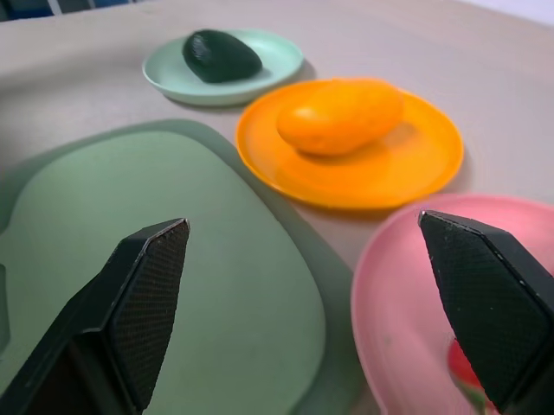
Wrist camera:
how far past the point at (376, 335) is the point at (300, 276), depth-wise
4.0 cm
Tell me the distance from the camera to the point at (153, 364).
7.2 cm
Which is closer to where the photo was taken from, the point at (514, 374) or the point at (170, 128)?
The point at (514, 374)
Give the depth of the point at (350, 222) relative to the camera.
25.0 cm
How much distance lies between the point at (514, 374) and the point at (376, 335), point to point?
12.5 cm
